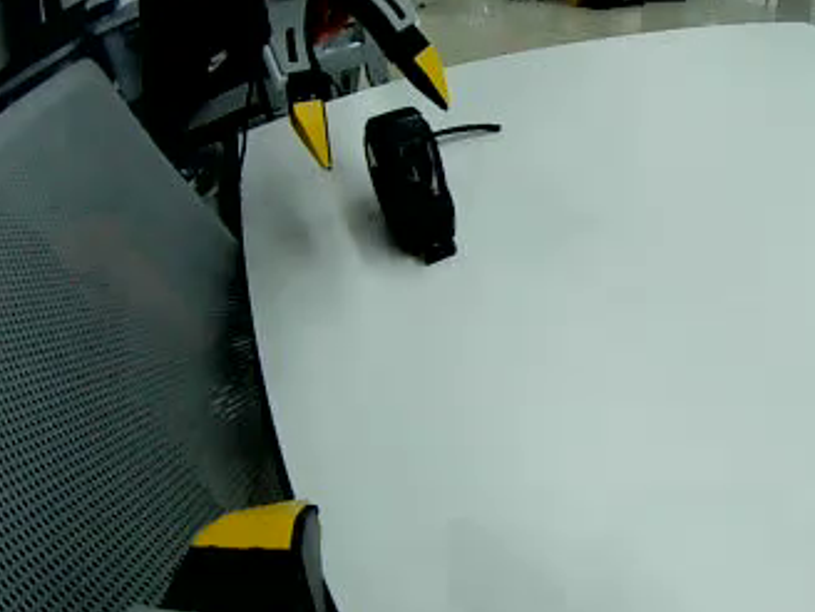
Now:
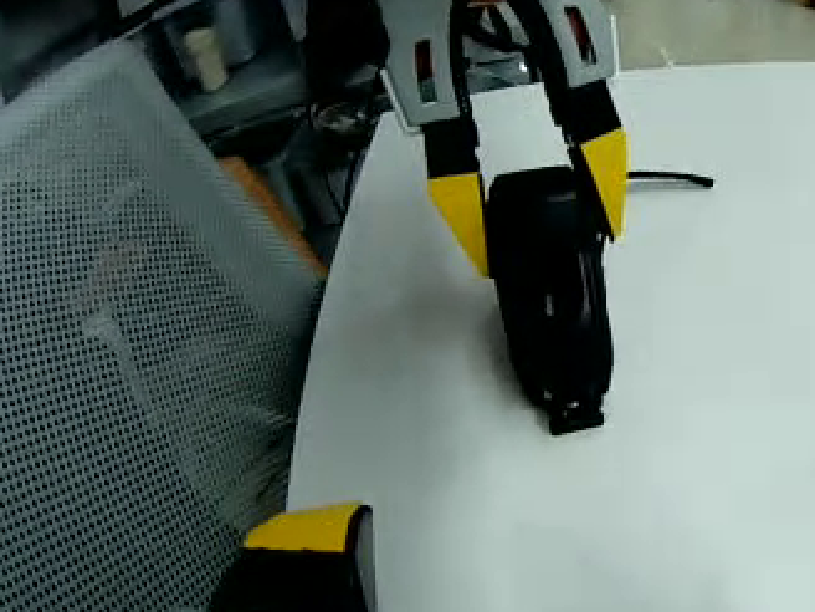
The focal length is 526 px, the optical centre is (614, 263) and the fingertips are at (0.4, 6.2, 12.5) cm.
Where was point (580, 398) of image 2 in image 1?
[439, 241]
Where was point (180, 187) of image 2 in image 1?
[140, 175]
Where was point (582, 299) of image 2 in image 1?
[432, 175]
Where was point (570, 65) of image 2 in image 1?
[393, 21]
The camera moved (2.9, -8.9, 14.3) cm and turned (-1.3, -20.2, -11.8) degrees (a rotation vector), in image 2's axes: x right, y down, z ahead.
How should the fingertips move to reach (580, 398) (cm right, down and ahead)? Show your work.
In image 1: (439, 241)
Lens distortion: small
With the camera's turn undone = (439, 241) rotated by (1.3, 20.2, 11.8) degrees = (638, 215)
Disparity in y = 215 - 398 = -183 px
Pixels from centre = 215 - 263 = -48 px
Depth = (focal length × move down - pixels from centre × move ahead) / disparity = (526 × (-8.9) - (-48) × 14.3) / (-183) = (-4681.4 - (-686.4)) / (-183) = -3995 / (-183) = 21.8 cm
Right of the camera = (x - centre x) × depth / focal length = (580 - 614) × 21.8 / 526 = -1.4 cm
Down from the camera = (y - centre y) × depth / focal length = (398 - 263) × 21.8 / 526 = 5.6 cm
Offset = (right, down, depth) - fingertips = (-1.4, 5.6, 21.8) - (0.4, 6.2, 12.5) = (-1.8, -0.6, 9.3) cm
If I closed now, would that point be between the fingertips? no
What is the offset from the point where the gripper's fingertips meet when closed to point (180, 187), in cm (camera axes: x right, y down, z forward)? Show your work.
In image 1: (140, 175)
Lens distortion: too large to triangulate
Depth ≈ 19.9 cm
Right of the camera ≈ -22.2 cm
Down from the camera ≈ -3.9 cm
Offset = (right, down, depth) - fingertips = (-22.2, -3.9, 19.9) - (0.4, 6.2, 12.5) = (-22.6, -10.1, 7.4) cm
If I closed now, would that point be between the fingertips? no
